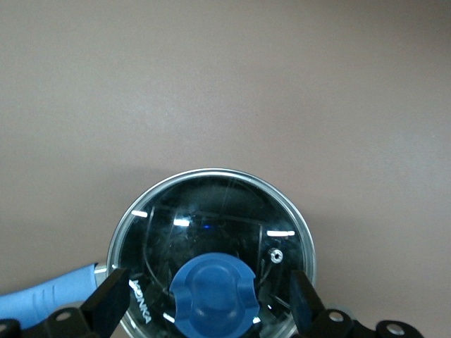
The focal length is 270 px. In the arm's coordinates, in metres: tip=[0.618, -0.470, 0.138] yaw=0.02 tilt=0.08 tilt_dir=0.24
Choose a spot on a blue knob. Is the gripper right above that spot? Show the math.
Blue knob: at (214, 295)
Going straight down, the gripper lands at: (210, 266)
Offset right in the picture ≈ 0.002 m
Offset up in the picture ≈ -0.019 m
Picture right, in the arm's axes = (cos(yaw), sin(yaw)) = (cos(0.02), sin(0.02)) = (1.000, 0.020)
Picture up, in the arm's axes = (-sin(yaw), cos(yaw)) = (-0.020, 1.000)
Move = offset right × picture right + offset up × picture up = 0.002 × (1.000, 0.020) + (-0.019) × (-0.020, 1.000) = (0.002, -0.019) m
New position = tip + move = (0.618, -0.470) + (0.002, -0.019) = (0.620, -0.489) m
Distance to move = √(0.002² + (-0.019)²) = 0.019 m
Lined up (within 0.02 m)? 0.019 < 0.02, so yes
